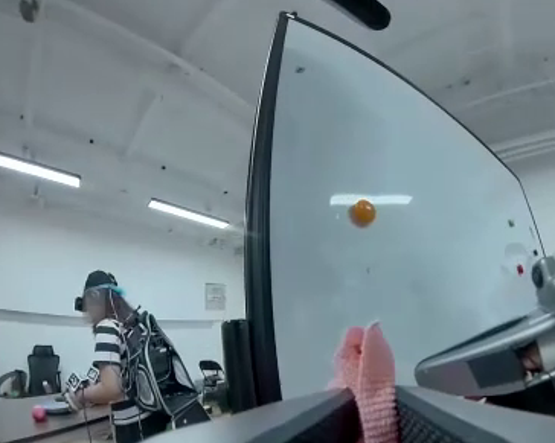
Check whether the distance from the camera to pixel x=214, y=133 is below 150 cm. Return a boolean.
false
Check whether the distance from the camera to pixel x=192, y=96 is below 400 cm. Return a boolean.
true
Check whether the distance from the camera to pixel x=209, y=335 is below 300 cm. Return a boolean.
false
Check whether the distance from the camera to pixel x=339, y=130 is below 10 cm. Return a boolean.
false
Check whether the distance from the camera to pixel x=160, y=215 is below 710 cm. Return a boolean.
true
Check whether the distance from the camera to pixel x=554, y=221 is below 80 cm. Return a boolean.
false
